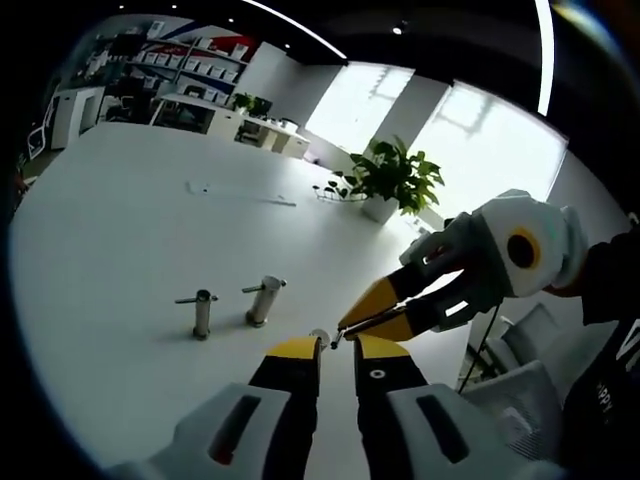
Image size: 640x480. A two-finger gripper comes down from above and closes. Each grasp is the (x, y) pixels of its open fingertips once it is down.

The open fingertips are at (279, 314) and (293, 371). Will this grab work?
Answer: No

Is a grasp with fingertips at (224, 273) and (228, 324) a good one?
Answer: No

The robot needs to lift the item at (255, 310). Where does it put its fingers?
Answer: [[245, 284], [285, 315]]

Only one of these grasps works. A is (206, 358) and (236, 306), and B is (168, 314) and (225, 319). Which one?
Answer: B

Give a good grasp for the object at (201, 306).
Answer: [[180, 341], [216, 294]]

